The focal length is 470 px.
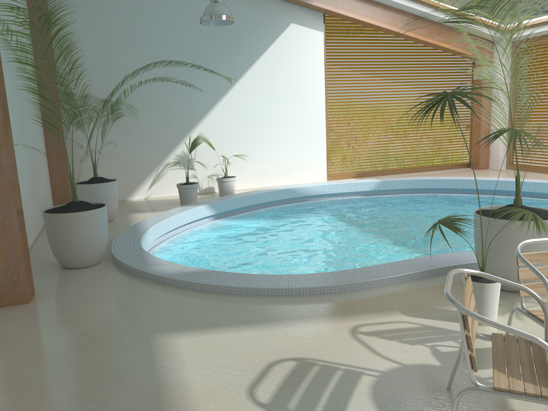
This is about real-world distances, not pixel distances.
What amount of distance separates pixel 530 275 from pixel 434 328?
818 mm

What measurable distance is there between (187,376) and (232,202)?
5.96m

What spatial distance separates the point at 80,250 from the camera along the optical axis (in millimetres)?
5055

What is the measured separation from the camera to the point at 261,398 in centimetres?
265

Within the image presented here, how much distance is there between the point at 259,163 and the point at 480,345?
7549mm

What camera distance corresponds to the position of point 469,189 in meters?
9.99

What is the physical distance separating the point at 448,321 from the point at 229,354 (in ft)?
5.32

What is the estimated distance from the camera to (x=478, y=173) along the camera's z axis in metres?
11.2

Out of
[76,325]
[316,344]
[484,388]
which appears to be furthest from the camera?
[76,325]

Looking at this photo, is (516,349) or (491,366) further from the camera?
(491,366)

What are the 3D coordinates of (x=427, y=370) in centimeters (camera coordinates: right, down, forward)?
(93, 99, 286)

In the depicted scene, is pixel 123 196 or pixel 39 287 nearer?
pixel 39 287

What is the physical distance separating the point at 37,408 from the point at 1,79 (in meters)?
2.79

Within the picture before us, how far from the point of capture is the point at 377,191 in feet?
33.9

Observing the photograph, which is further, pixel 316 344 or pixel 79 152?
pixel 79 152

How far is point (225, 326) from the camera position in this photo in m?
3.58

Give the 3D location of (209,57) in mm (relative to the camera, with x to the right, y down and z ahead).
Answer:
(-1299, -2980, 9556)

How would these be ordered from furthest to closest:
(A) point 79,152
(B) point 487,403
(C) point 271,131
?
(C) point 271,131 → (A) point 79,152 → (B) point 487,403

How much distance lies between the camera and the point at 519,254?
9.07 feet

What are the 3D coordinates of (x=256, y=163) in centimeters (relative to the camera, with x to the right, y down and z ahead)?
(-38, -91, 1023)

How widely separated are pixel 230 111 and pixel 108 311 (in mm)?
6571

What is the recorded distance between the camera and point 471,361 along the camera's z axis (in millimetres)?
2063

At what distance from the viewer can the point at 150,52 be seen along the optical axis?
30.1ft
